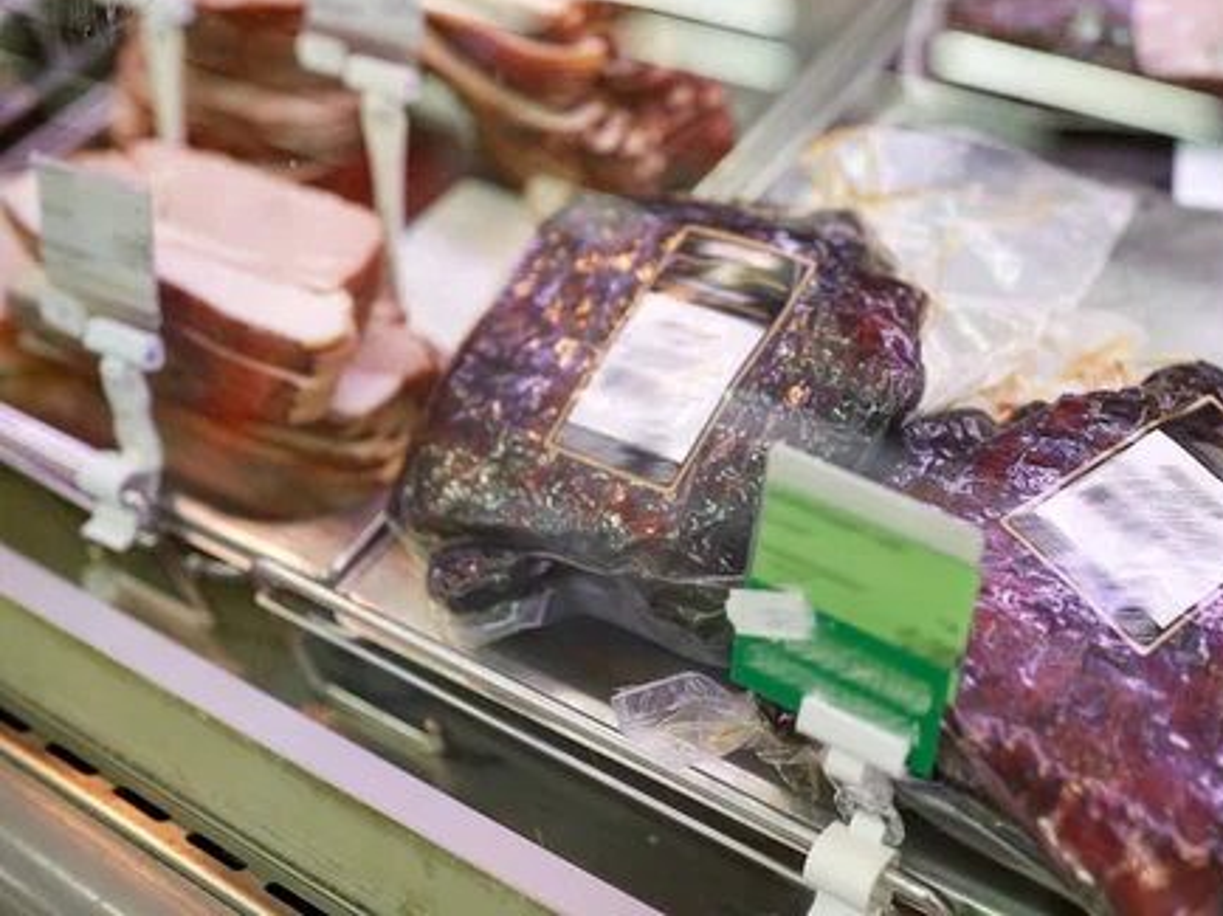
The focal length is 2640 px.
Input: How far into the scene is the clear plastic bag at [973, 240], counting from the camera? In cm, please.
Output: 109.4 cm
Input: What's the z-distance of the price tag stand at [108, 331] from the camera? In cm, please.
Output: 100.6 cm
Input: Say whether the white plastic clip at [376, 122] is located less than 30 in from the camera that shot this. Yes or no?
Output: no
